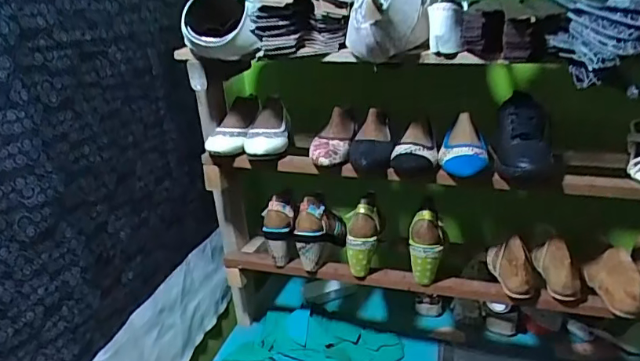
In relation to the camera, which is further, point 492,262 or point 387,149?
point 492,262

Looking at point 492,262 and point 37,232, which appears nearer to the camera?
point 37,232

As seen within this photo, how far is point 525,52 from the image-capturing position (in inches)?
29.74

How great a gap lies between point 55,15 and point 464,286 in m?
0.860

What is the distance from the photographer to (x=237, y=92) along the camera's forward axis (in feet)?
4.081

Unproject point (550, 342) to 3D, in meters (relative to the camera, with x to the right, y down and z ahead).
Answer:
(0.568, 0.398, 1.197)

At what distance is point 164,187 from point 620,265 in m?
0.901

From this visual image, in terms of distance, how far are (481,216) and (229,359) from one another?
0.679 metres

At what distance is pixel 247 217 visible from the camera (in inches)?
45.46

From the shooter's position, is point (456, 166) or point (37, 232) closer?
point (37, 232)

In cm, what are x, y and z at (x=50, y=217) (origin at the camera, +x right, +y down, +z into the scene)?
(-40.7, 5.6, 73.6)

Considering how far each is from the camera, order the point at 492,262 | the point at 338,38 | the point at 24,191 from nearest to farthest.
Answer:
the point at 24,191
the point at 338,38
the point at 492,262

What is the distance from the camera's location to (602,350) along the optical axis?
1.155 metres

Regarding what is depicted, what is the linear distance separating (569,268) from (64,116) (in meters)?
0.899

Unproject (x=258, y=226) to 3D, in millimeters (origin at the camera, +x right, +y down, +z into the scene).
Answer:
(-149, 111, 1182)

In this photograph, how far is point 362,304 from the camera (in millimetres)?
1336

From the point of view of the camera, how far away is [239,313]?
4.381 feet

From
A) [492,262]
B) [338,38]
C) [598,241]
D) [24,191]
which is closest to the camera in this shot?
[24,191]

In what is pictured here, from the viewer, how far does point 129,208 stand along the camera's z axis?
91.3cm

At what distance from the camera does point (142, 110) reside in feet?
3.034

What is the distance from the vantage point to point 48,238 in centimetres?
73.8

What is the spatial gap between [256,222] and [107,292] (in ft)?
1.286

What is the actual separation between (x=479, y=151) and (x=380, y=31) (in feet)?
1.006
